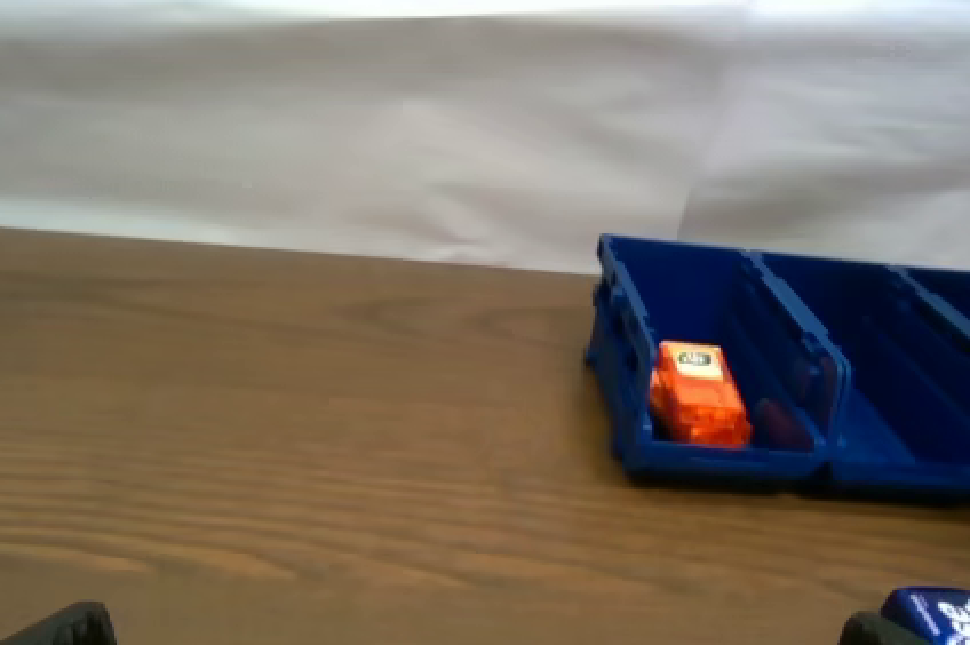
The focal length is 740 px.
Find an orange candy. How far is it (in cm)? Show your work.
Location: (696, 403)
Opposite edges: (650, 388), (739, 398)
Size in pixels = √((739 − 650)² + (398 − 388)²) = 90 px
Actual size ≈ 4.6 cm
Distance from the camera = focal length × actual size / size in pixels = 740 × 4.6 / 90 = 37.8 cm
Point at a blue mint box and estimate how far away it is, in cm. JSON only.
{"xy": [945, 616], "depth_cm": 30.1}
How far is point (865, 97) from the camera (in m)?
0.547
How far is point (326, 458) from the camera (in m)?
0.394
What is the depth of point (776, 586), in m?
0.345
